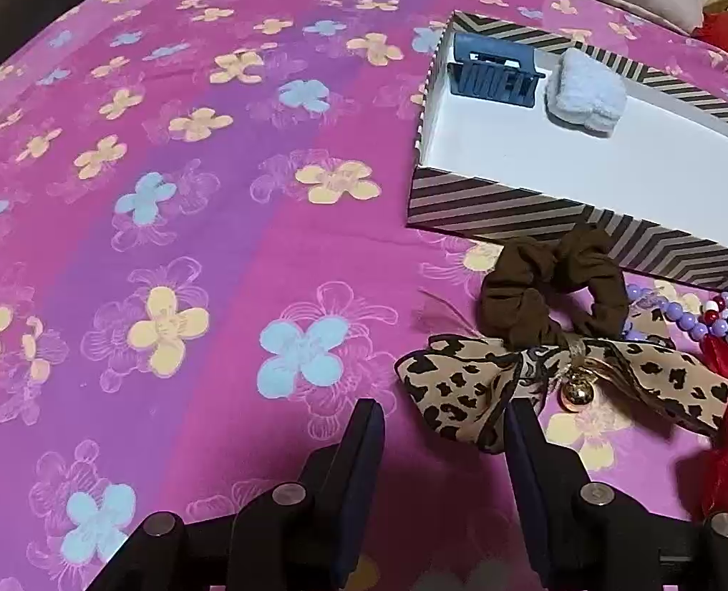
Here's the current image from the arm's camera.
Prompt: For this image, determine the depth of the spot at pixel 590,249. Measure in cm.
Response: Looks like 15.4 cm.

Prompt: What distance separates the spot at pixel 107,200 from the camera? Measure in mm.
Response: About 222 mm from the camera.

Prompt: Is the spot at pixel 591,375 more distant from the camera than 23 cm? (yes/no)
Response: No

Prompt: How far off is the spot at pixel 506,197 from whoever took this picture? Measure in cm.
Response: 18.0 cm or so.

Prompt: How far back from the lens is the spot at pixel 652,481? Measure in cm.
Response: 14.1 cm from the camera.

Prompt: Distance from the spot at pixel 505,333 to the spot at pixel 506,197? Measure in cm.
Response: About 6.0 cm apart.

